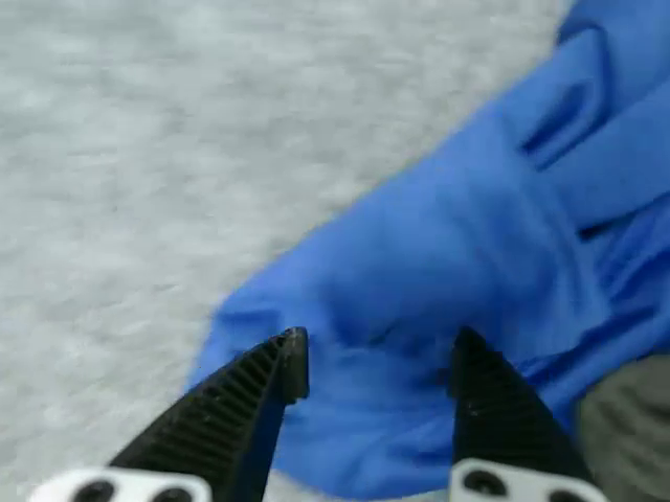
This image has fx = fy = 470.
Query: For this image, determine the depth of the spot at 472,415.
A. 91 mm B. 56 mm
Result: A
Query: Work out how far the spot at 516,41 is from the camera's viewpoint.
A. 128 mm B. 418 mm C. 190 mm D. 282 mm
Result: A
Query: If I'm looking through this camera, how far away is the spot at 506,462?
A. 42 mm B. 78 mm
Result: B
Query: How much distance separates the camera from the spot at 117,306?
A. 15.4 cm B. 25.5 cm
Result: A
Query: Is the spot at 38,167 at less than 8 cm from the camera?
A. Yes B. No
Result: B
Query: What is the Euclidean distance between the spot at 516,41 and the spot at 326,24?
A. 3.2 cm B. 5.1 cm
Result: B
